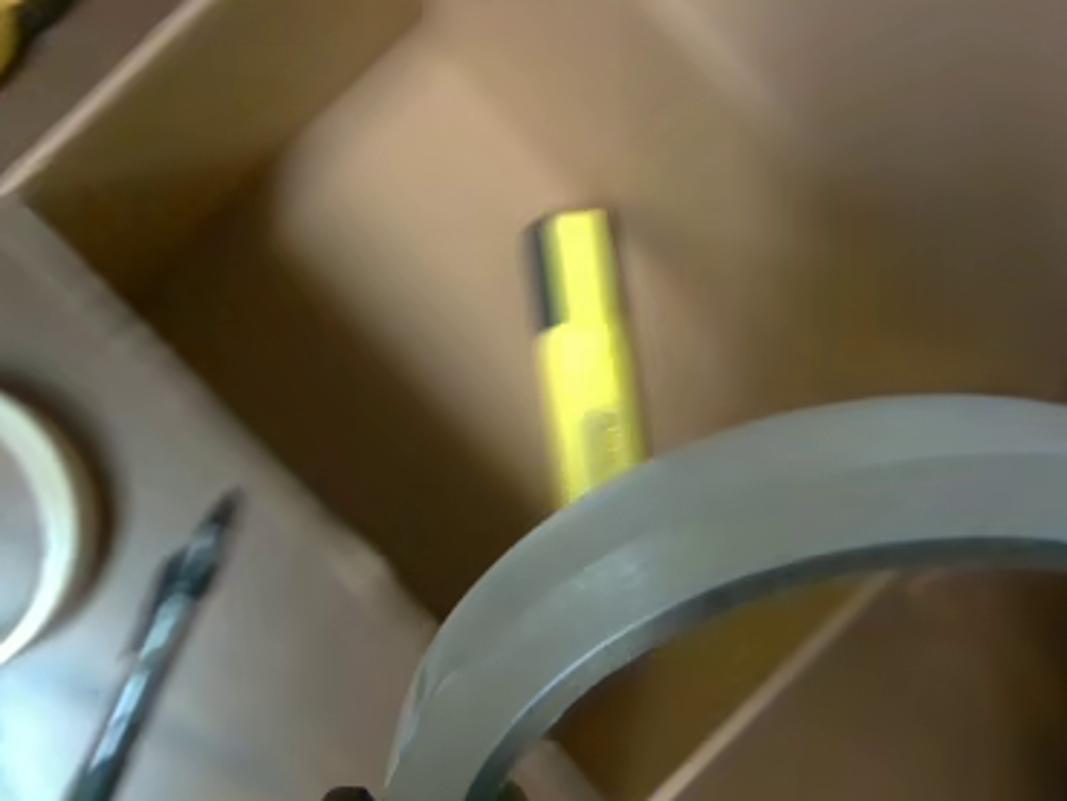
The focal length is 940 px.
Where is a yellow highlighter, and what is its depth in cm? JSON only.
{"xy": [585, 360], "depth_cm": 28.3}
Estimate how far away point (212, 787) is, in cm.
29.6
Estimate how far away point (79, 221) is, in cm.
23.5
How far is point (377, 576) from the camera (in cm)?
29.6
